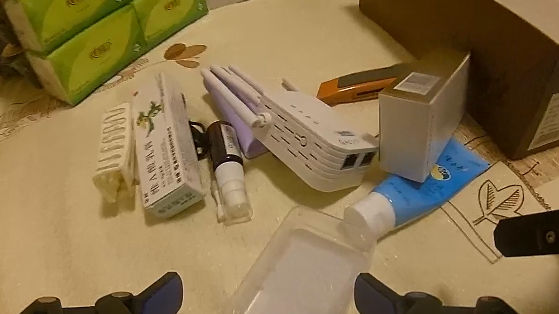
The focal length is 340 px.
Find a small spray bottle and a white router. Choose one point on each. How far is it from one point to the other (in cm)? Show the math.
Small spray bottle: at (228, 183), depth ~ 23.5 cm
White router: at (299, 127), depth ~ 21.4 cm
Difference in the image plane ~ 5.9 cm
Depth difference = 23.5 - 21.4 = 2.1 cm
Straight-line distance = sqrt(difference in the image plane**2 + depth difference**2) = sqrt(5.9**2 + 2.1**2) = 6.3 cm
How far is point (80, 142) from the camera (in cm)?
31.6
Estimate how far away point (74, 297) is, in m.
0.207
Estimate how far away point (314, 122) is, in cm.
21.7
